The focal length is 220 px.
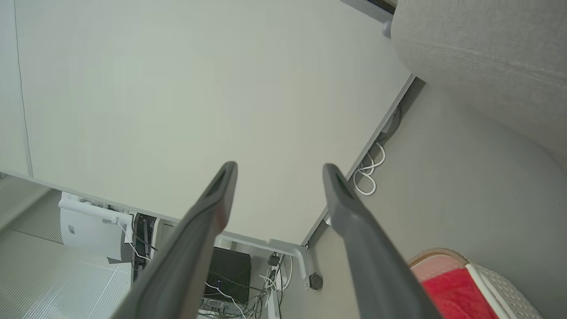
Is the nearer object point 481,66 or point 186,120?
point 481,66

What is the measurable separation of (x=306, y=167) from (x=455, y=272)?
1.756ft

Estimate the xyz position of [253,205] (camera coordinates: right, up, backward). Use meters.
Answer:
(-0.117, -0.201, -0.921)

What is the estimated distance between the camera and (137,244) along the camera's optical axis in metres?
1.112

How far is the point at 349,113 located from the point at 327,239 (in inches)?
23.31

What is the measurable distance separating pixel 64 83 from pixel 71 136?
0.189 meters

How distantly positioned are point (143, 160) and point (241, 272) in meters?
1.776

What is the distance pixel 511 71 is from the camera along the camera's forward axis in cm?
17.7

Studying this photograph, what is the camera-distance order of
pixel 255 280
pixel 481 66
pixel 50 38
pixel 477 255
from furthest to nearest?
1. pixel 255 280
2. pixel 50 38
3. pixel 477 255
4. pixel 481 66

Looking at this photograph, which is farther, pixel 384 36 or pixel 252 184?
pixel 252 184

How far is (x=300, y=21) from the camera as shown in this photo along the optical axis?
0.596 meters

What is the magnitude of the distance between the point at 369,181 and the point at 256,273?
5.253 feet

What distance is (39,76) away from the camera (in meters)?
0.621

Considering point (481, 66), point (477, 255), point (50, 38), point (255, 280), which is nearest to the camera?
point (481, 66)

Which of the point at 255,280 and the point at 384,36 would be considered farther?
the point at 255,280

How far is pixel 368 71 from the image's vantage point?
2.203ft

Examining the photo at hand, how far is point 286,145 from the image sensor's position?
2.579ft

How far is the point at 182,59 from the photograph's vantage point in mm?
629

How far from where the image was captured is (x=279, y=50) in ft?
2.072

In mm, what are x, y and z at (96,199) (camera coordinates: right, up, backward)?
(-758, -171, -870)

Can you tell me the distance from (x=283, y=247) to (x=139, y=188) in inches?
26.71

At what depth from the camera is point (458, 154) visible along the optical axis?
540 millimetres

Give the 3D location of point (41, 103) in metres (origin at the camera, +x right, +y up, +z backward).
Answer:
(-0.777, 0.176, -0.664)
